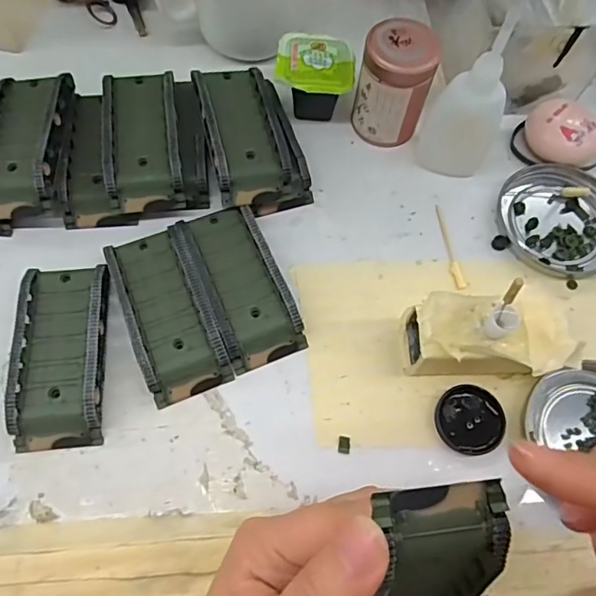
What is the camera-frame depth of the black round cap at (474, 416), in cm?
27.9
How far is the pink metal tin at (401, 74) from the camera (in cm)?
33.4
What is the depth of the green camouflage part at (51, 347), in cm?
27.8
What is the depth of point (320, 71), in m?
0.329
